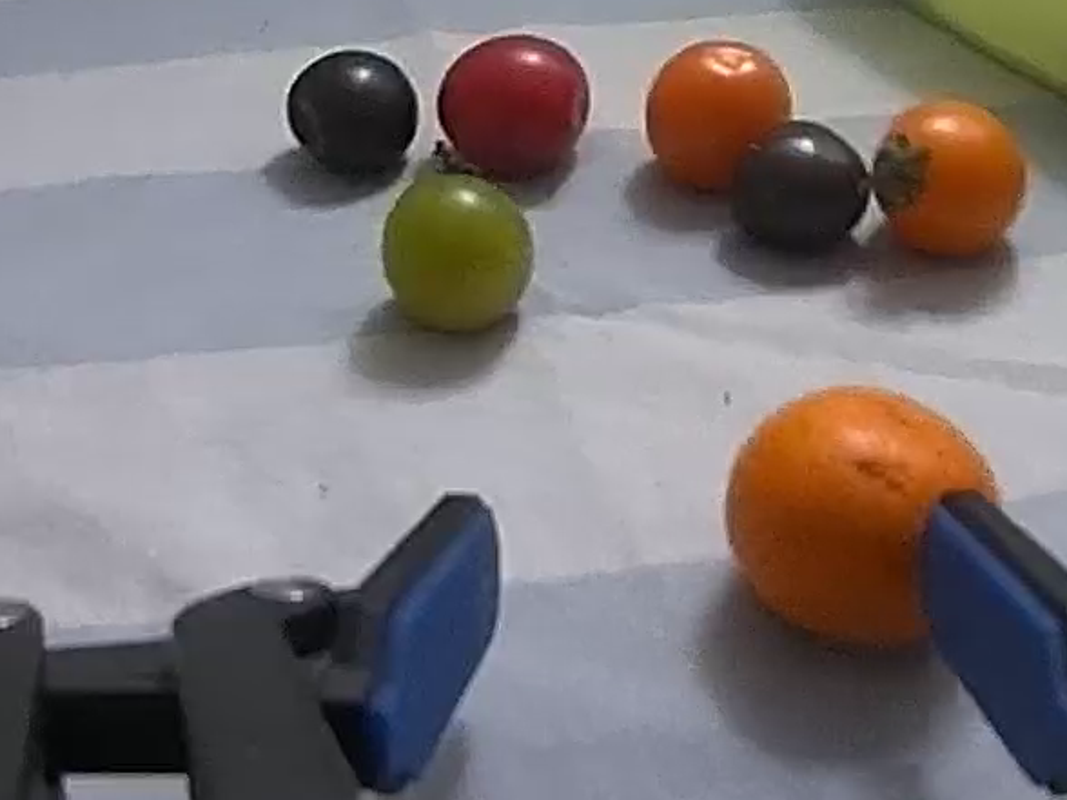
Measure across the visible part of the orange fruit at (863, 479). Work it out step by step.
Real size ≈ 3.4 cm
Endpoints: (787, 627), (907, 396)
Apparent size = √((907 − 787)² + (627 − 396)²) = 260 px
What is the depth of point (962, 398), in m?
0.224
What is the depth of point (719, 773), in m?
0.159
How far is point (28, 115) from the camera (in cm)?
28.7
